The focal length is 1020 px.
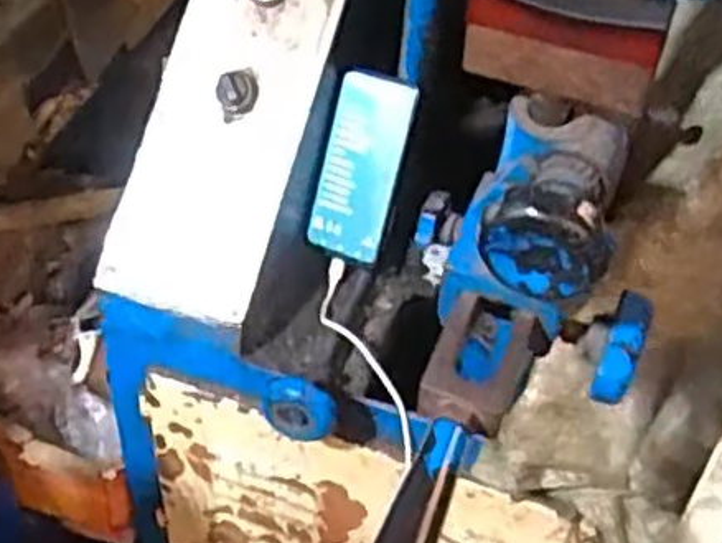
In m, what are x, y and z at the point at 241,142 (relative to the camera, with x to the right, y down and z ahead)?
(-0.097, -0.104, 0.826)

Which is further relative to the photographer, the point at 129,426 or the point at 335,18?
the point at 129,426

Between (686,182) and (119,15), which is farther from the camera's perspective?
(119,15)

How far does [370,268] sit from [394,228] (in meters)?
0.040

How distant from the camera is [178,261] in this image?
0.821 meters

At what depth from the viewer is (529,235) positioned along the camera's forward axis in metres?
0.425

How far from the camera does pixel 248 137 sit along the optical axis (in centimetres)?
82.4

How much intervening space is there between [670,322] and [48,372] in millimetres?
680

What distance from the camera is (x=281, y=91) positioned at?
819mm

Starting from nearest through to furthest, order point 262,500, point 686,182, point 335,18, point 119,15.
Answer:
point 686,182
point 335,18
point 262,500
point 119,15

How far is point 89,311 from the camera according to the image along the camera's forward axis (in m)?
1.126

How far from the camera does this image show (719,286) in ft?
2.336

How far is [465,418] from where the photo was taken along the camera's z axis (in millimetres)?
466

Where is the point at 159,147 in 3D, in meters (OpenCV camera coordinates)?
(-0.163, -0.100, 0.823)

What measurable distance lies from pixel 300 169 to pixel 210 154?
0.296 ft

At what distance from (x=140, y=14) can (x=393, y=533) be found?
85.8cm

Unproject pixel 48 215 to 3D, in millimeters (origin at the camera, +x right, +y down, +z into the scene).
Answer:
(-323, -58, 1057)

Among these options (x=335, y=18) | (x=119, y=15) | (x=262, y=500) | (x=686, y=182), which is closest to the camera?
(x=686, y=182)

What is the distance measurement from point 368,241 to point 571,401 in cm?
23.3

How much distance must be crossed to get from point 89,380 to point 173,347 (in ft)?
1.055

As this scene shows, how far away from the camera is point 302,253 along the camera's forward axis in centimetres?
88.5

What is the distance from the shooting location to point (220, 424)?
86.1 cm

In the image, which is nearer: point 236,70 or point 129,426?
point 236,70
